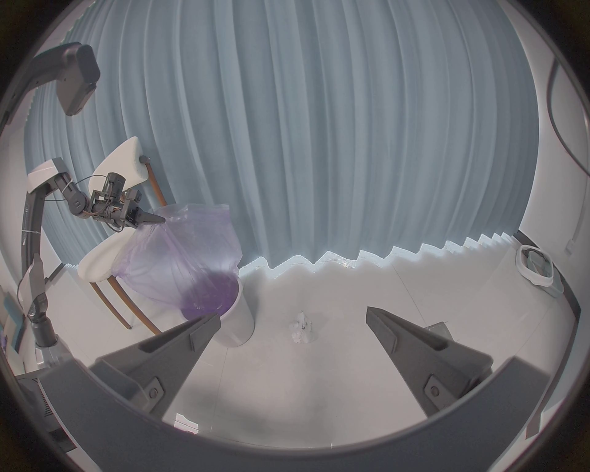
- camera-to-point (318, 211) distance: 708 mm
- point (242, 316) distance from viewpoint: 493 mm
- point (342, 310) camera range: 622 mm
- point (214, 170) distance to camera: 596 mm
